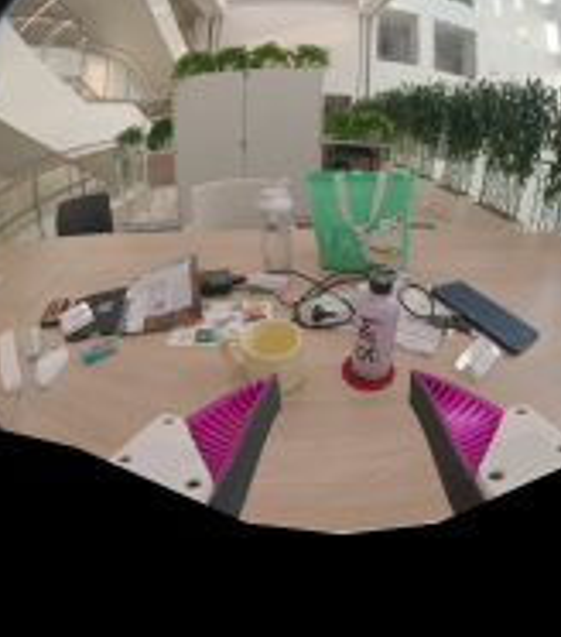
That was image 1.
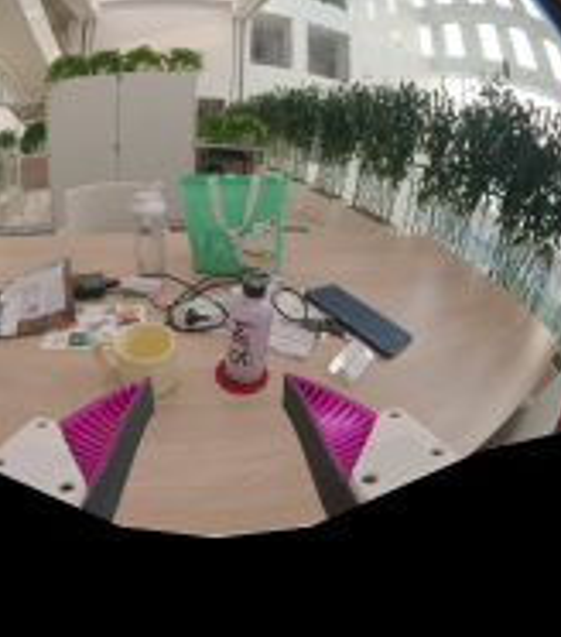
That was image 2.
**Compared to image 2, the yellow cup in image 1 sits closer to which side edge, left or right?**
right

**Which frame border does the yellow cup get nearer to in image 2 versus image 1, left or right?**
left

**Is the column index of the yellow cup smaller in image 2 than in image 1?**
yes

